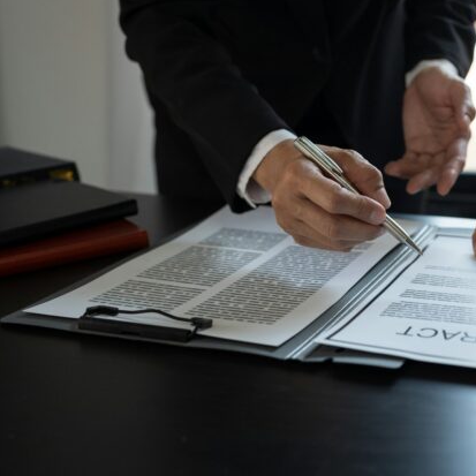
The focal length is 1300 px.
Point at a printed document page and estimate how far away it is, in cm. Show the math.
Pixel: (231, 280)
Edges: (27, 311), (393, 246)
Size in pixels = √((393 - 27)² + (311 - 246)²) = 372 px
True size ≈ 27.1 cm
Distance from the camera = focal length × true size / size in pixels = 1300 × 27.1 / 372 = 94.7 cm
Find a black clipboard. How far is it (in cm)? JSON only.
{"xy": [309, 350], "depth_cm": 82.4}
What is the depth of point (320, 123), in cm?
126.3
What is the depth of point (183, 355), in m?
0.83
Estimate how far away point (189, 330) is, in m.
0.85
